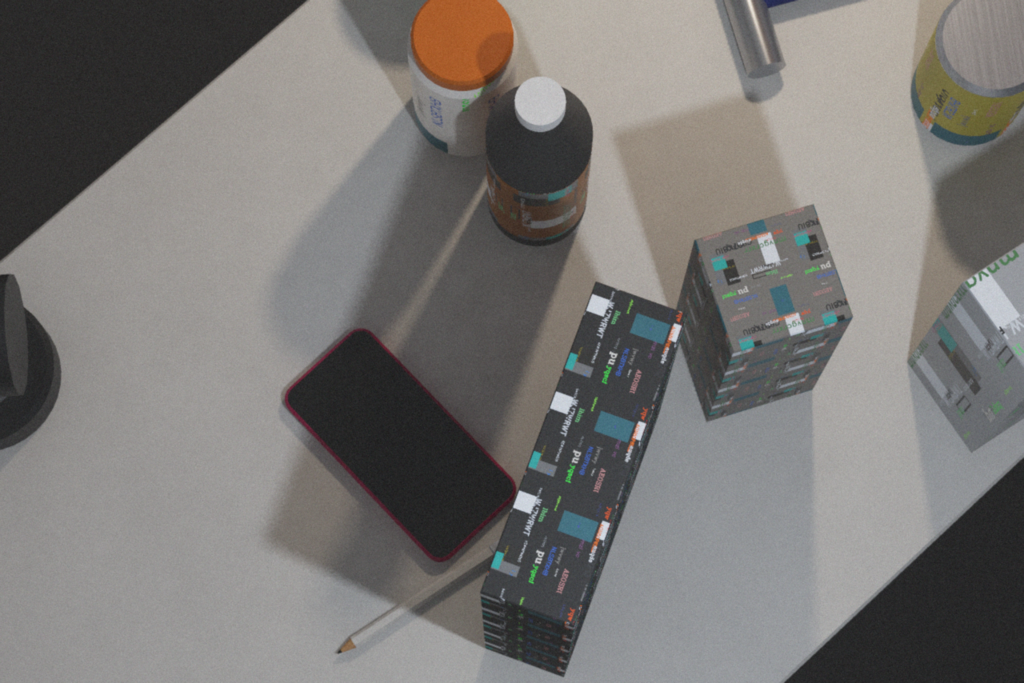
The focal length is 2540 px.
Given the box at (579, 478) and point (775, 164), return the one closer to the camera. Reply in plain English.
Of the box at (579, 478) and point (775, 164), the one in front from the camera's view is the box at (579, 478).
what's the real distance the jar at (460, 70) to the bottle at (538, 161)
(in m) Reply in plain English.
Straight-line distance, the jar at (460, 70) to the bottle at (538, 161): 0.08 m.
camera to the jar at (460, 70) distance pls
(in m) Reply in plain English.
The jar at (460, 70) appears at a camera distance of 1.56 m.
